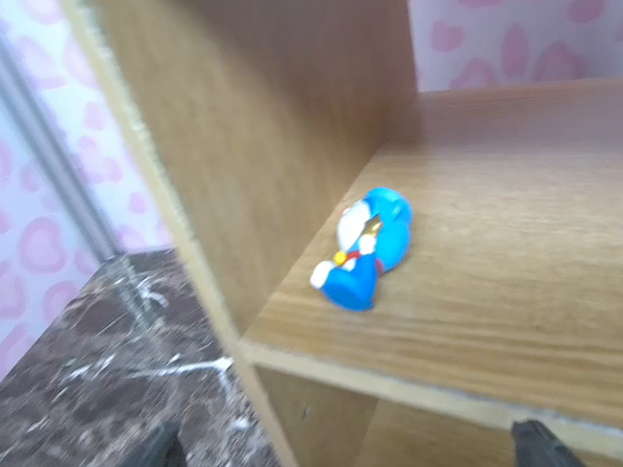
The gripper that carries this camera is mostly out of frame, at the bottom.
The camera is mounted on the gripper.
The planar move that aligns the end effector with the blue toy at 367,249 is 0.007 metres right and 0.011 metres up.
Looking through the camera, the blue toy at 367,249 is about 0.147 metres away.
